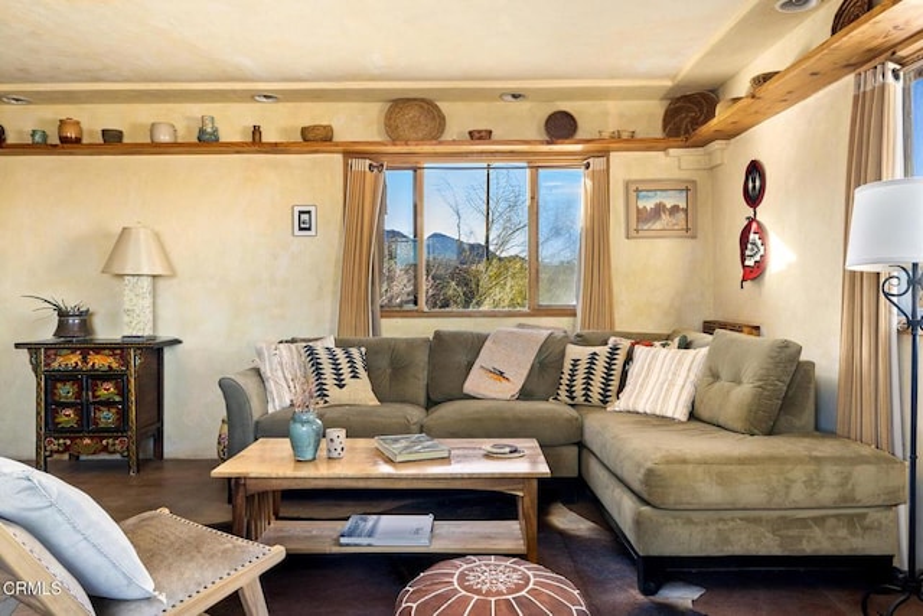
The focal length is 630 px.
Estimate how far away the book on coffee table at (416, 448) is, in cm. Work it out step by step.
Opposite edges: (379, 450), (447, 446)
Physical span ~ 28.0 cm
Apparent span = sqrt((447 - 379)**2 + (450 - 446)**2) = 68 px
Depth = focal length * physical span / apparent span = 630 * 28.0 / 68 = 259.4 cm
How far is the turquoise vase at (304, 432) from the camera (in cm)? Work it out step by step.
Opposite edges: (306, 410), (306, 461)
Physical span ~ 20.5 cm
Apparent span = 461 - 410 = 51 px
Depth = focal length * physical span / apparent span = 630 * 20.5 / 51 = 253.2 cm
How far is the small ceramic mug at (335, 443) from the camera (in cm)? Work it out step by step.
Opposite edges: (335, 427), (335, 459)
Physical span ~ 12.7 cm
Apparent span = 459 - 427 = 32 px
Depth = focal length * physical span / apparent span = 630 * 12.7 / 32 = 250.0 cm
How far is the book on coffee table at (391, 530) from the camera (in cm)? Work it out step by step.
Opposite edges: (341, 530), (433, 530)
Physical span ~ 36.5 cm
Apparent span = 433 - 341 = 92 px
Depth = focal length * physical span / apparent span = 630 * 36.5 / 92 = 249.9 cm
